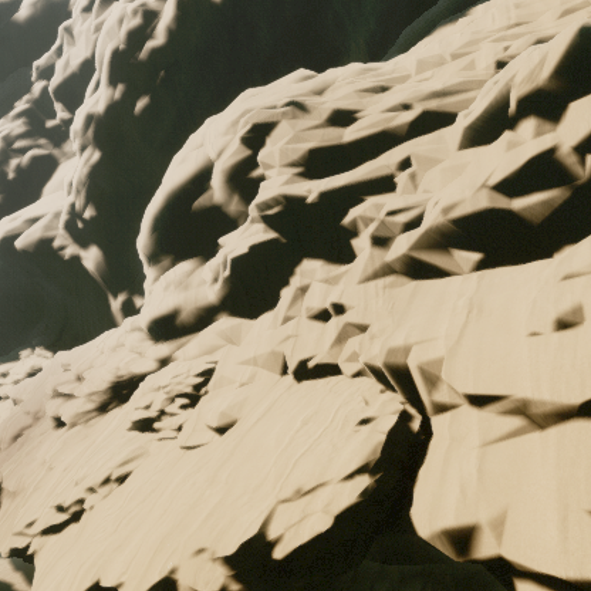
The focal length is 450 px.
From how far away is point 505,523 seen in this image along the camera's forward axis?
766cm

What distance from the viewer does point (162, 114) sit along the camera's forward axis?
3920 centimetres

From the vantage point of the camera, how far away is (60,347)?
45.1 m

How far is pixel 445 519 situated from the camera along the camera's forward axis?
322 inches

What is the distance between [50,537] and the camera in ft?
54.5

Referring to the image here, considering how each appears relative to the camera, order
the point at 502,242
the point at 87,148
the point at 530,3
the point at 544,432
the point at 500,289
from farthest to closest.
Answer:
the point at 87,148, the point at 530,3, the point at 502,242, the point at 500,289, the point at 544,432

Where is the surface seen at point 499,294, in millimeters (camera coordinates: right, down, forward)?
(4851, 34, 10857)

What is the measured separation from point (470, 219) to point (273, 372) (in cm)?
882

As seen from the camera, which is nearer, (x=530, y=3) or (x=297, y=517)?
(x=297, y=517)

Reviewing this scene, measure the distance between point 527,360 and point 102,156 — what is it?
41.4 metres

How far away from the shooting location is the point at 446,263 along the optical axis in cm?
1339

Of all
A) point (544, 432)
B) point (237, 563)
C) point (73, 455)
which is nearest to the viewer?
point (544, 432)

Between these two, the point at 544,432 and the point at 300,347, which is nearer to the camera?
the point at 544,432

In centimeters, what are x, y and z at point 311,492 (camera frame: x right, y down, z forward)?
(36, 429, 948)

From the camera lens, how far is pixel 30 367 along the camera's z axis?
42.3 metres

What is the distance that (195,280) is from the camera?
23088mm

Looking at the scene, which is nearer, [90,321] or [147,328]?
[147,328]

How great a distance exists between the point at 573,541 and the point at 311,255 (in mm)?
12736

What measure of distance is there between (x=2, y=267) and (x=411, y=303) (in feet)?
165

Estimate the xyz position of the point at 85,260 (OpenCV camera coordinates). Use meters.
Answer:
(-19.25, -2.99, 42.26)

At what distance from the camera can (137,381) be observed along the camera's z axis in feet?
78.8

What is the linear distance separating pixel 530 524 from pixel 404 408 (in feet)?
14.4

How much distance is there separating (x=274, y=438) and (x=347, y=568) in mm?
3818
